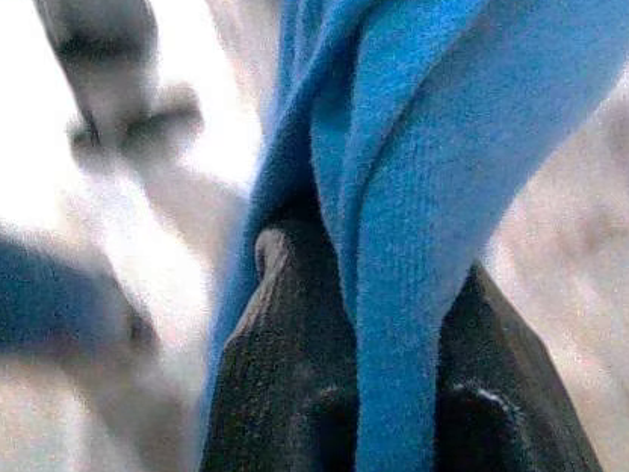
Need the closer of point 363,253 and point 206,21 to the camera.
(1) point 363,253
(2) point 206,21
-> (1)
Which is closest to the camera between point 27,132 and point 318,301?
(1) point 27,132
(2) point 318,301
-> (2)
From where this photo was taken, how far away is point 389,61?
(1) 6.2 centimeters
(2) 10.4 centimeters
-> (1)
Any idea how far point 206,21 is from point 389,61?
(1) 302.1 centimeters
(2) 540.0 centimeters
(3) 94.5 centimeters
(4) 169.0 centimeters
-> (3)
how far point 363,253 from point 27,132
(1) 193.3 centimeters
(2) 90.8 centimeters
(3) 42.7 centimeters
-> (2)
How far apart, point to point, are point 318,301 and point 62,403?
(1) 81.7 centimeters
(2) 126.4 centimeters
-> (1)
